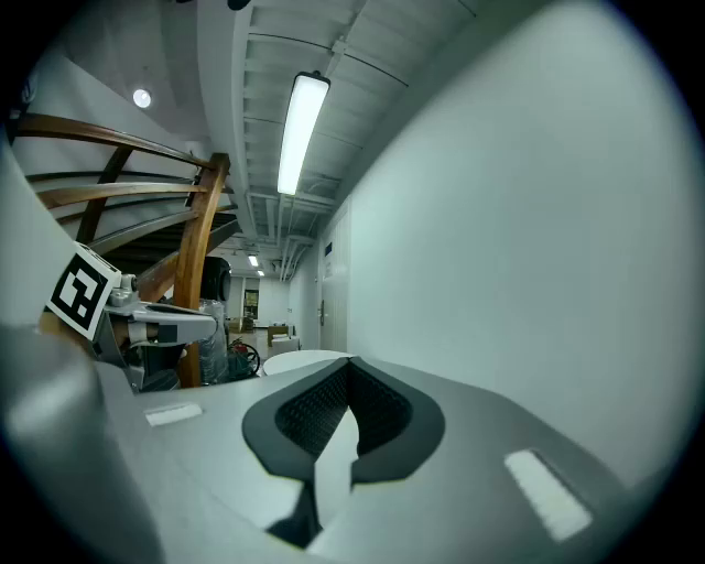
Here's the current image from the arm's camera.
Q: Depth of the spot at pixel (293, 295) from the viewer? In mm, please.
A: 4304
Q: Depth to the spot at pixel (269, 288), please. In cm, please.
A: 447.4
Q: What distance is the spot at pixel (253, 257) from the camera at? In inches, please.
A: 140.3
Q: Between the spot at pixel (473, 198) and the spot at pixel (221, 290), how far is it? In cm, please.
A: 280.4
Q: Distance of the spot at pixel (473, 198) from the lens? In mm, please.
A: 466
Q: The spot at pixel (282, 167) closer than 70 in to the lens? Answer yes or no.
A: Yes
